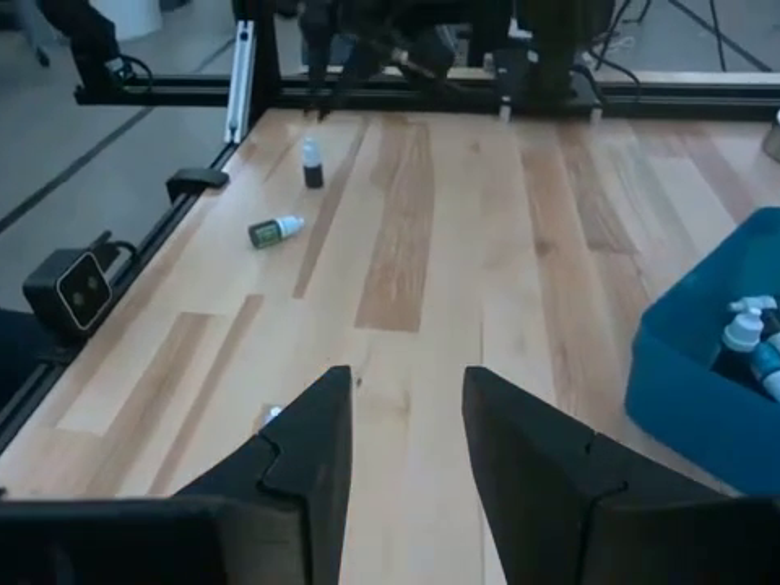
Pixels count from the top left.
[request] If this photo were flipped left-to-right, would the white cap at (743,330) be to the right or left of the small bottle at (275,229)?
[reply] Left
[request] Is the sign of range_to(the white cap at (743,330)) minus range_to(the small bottle at (275,229)) negative or positive?
[reply] Negative
[request] If the arm is centered on the white cap at (743,330) and needs to be centered on the small bottle at (275,229), does it move right or left in the camera view?
[reply] Left
[request] For which would a laser rangefinder at the camera measure a shorter light flight time: the small bottle at (275,229) or the white cap at (743,330)?
[reply] The white cap
